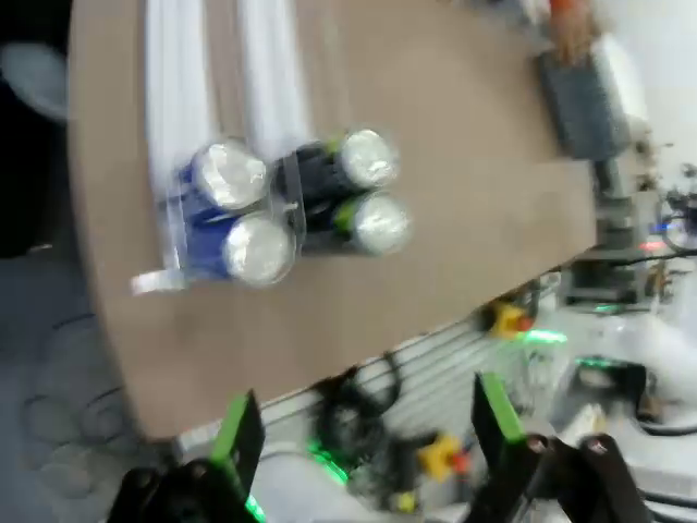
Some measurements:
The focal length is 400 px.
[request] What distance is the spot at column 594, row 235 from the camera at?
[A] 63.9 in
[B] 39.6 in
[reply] B
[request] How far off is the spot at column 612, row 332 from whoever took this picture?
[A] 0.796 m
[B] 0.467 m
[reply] A
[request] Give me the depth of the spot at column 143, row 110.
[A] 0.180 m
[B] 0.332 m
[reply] B
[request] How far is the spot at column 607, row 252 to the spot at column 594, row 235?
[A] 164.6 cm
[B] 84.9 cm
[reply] A
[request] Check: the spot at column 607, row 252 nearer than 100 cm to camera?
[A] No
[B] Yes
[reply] A
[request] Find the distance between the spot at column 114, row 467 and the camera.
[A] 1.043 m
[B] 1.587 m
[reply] A
